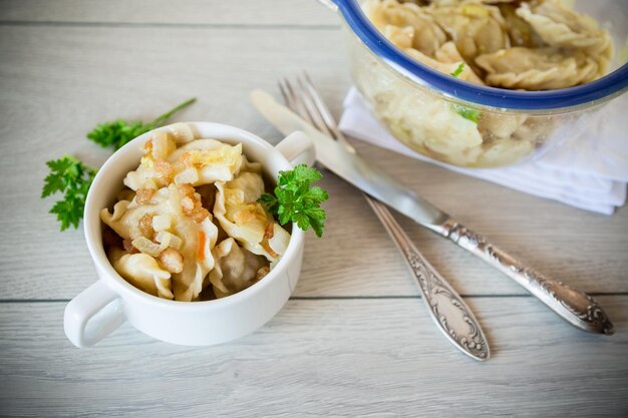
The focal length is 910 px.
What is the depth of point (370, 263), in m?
0.465
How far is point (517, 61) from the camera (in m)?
0.484
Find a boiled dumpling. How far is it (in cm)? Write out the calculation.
Position in the image: (537, 68)
Endpoints: (476, 62), (599, 69)
Apparent size = √((599 - 476)² + (69 - 62)²) = 123 px
Real size ≈ 6.6 cm
Distance from the camera = focal length · real size / apparent size = 910 · 6.6 / 123 = 48.8 cm
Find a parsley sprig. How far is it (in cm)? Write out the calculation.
Position in the image: (83, 174)
Endpoints: (51, 209), (194, 98)
Apparent size = √((194 - 51)² + (209 - 98)²) = 181 px
Real size ≈ 9.2 cm
Distance from the camera = focal length · real size / apparent size = 910 · 9.2 / 181 = 46.3 cm
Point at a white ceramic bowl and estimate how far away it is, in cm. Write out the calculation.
Position in the image: (175, 313)
Endpoints: (76, 345), (313, 154)
Apparent size = √((313 - 76)² + (345 - 154)²) = 304 px
Real size ≈ 13.3 cm
Distance from the camera = focal length · real size / apparent size = 910 · 13.3 / 304 = 39.8 cm
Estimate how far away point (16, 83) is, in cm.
51.5
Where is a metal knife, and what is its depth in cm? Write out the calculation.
Position in the image: (434, 220)
Endpoints: (251, 99), (612, 331)
Apparent size = √((612 - 251)² + (331 - 99)²) = 429 px
Real size ≈ 22.1 cm
Distance from the camera = focal length · real size / apparent size = 910 · 22.1 / 429 = 46.9 cm
